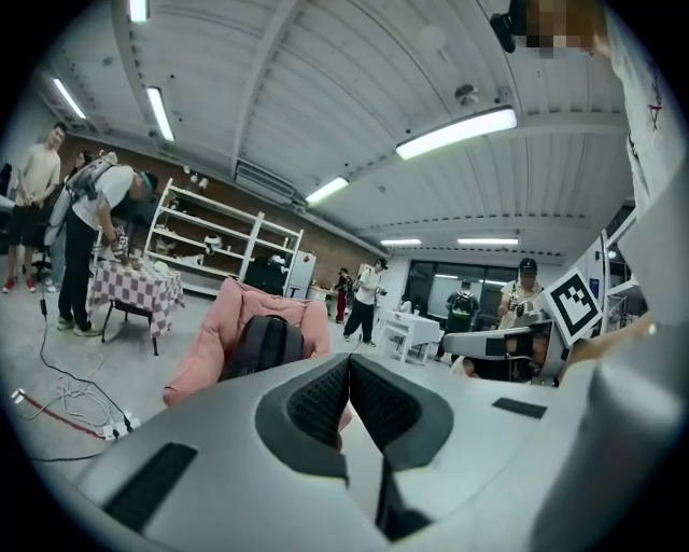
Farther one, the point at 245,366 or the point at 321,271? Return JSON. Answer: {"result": "point at 321,271"}
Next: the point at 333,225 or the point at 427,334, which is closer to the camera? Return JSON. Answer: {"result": "point at 427,334"}
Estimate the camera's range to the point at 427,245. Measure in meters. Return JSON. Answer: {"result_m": 4.93}
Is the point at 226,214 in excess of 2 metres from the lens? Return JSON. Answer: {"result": true}
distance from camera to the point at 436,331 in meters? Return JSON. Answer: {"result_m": 2.45}
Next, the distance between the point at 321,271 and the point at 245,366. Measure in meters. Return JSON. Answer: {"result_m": 4.41}
